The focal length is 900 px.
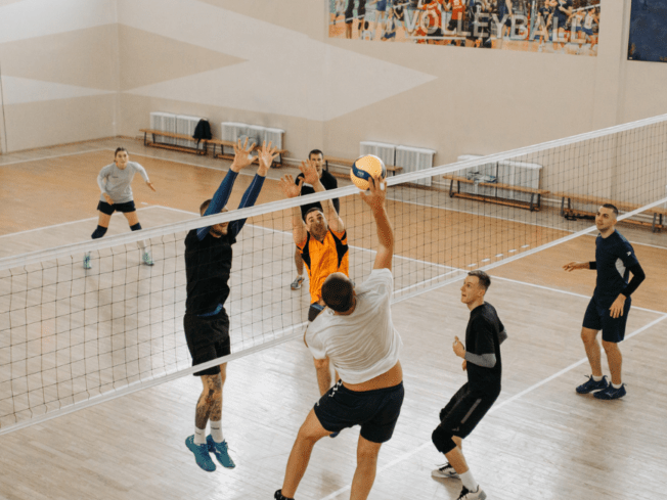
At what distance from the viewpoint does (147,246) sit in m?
12.8

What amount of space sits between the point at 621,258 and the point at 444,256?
4935 millimetres

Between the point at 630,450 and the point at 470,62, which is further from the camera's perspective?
the point at 470,62

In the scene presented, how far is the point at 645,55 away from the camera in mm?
14884

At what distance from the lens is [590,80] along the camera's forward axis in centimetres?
1546

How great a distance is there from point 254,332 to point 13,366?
255 cm

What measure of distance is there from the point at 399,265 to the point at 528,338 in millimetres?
2787

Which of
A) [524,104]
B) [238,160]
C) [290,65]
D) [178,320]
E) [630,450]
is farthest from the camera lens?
[290,65]

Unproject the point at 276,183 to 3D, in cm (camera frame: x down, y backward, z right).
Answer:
(-137, -1850, -117)

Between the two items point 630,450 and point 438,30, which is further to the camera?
point 438,30

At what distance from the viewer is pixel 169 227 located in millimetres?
5864

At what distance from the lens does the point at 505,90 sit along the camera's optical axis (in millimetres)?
16400

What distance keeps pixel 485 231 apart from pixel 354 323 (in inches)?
378

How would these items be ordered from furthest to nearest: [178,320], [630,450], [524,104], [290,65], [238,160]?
1. [290,65]
2. [524,104]
3. [178,320]
4. [630,450]
5. [238,160]

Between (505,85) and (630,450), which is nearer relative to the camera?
(630,450)

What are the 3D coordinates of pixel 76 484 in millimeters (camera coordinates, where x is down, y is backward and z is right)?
(1786, -6829, -1962)

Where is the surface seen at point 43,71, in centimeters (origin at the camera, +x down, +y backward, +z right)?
(-417, -2085, -675)

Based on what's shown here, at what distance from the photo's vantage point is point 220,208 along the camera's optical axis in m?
6.49

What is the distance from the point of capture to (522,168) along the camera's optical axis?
16.5 metres

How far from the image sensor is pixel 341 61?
18.4 m

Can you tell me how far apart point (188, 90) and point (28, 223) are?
7.43 m

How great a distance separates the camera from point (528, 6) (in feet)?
52.1

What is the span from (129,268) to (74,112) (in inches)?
413
